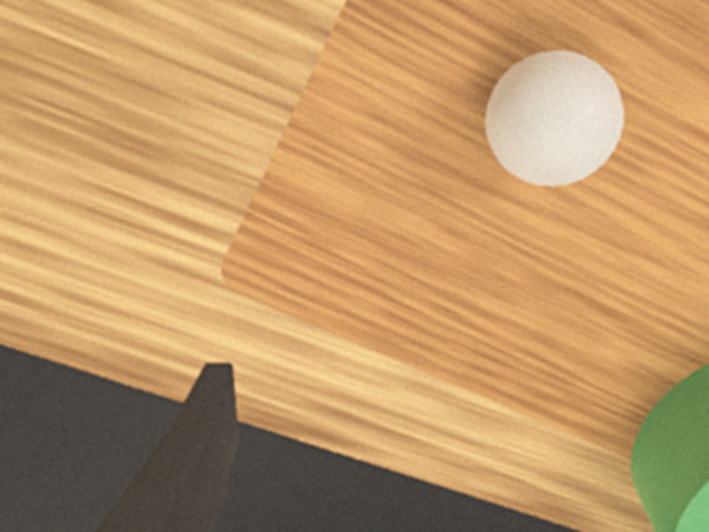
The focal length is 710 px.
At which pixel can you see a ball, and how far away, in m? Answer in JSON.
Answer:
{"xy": [554, 119], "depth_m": 0.206}

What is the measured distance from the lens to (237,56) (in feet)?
0.789

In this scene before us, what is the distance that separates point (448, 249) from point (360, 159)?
0.050m

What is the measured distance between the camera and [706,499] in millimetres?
267

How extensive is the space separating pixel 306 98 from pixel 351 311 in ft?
0.289

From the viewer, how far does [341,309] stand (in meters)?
0.287

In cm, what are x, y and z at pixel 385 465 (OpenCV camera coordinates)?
(1.4, 9.1, 32.6)

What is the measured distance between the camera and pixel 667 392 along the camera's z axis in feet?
0.996

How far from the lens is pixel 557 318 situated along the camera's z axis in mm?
287

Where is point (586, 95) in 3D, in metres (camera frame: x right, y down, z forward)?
(0.068, -0.050, 0.206)

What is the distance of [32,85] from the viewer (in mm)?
246

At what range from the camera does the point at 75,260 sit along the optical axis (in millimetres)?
278

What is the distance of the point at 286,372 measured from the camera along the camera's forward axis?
302 mm
